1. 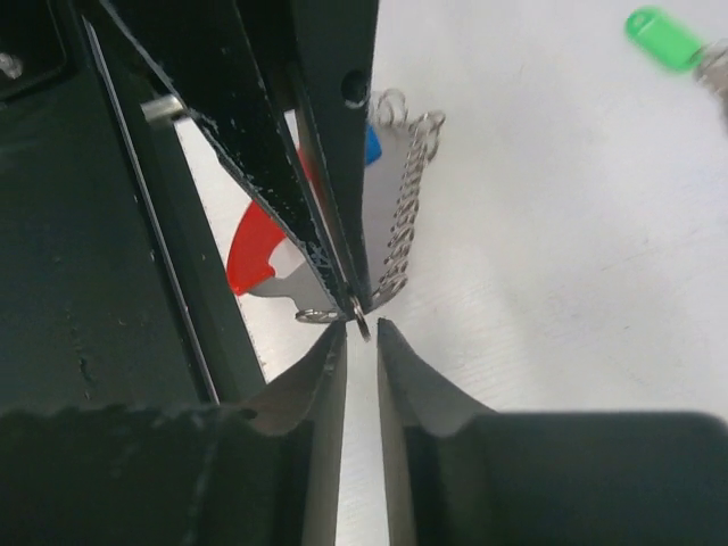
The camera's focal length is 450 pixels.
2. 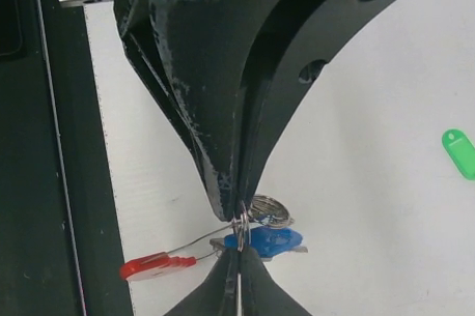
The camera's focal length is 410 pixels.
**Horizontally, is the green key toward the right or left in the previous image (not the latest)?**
right

